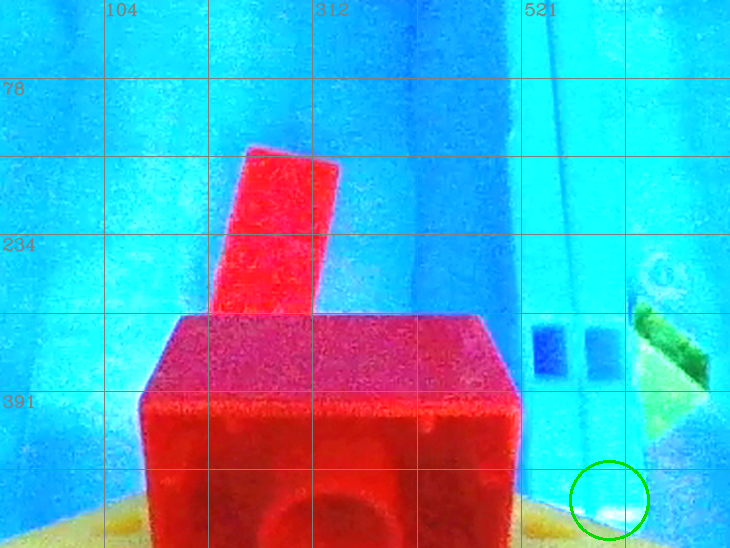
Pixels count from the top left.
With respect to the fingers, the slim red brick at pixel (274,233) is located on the left.
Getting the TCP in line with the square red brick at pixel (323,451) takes 0.0 in left and 1.3 in up.
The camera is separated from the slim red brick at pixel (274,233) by 9.4 in.
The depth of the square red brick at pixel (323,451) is 2.3 in.
